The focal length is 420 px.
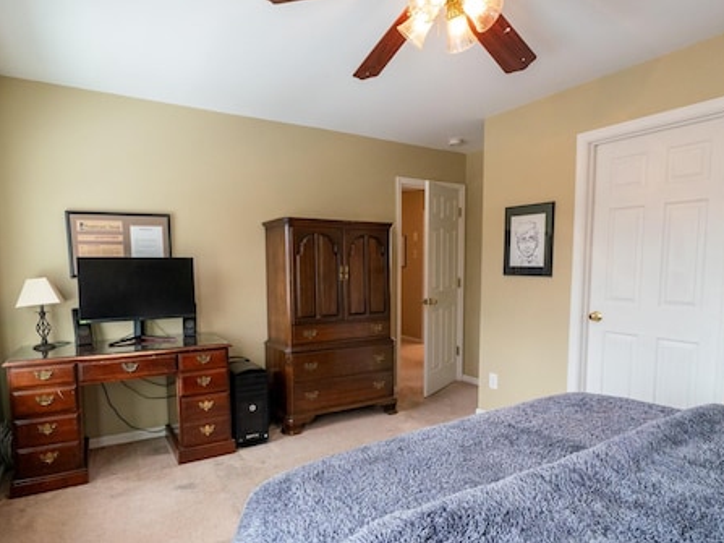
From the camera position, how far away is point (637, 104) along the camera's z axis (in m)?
2.58

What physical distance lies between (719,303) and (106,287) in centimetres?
357

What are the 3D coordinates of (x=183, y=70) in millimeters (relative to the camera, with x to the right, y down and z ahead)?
(-1076, -1201, 2619)

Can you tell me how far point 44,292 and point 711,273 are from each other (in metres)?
3.78

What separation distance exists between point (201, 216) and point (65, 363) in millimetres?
1361

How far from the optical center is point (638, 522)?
785 millimetres

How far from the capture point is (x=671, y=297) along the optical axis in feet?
8.01

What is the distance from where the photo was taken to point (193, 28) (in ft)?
7.08

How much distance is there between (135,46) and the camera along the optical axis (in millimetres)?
2334

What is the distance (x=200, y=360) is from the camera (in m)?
2.73

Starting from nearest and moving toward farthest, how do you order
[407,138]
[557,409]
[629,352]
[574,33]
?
[557,409] → [574,33] → [629,352] → [407,138]

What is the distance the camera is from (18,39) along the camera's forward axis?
7.37 feet

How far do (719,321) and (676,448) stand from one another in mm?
1556

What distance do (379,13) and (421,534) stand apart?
6.88ft

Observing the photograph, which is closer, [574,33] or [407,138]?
[574,33]

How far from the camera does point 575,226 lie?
2.85 m

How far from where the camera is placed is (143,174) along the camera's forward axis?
3.05 meters

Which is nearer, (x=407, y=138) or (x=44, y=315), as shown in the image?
(x=44, y=315)

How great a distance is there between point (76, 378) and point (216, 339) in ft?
2.83

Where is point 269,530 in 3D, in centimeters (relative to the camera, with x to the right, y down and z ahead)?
(-20, 57, 90)

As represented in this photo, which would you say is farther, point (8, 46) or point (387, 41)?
point (8, 46)

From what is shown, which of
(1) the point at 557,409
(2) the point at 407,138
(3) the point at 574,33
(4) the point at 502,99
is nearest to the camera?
(1) the point at 557,409

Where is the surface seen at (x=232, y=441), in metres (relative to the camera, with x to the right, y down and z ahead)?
(-0.89, 1.17, 2.84)
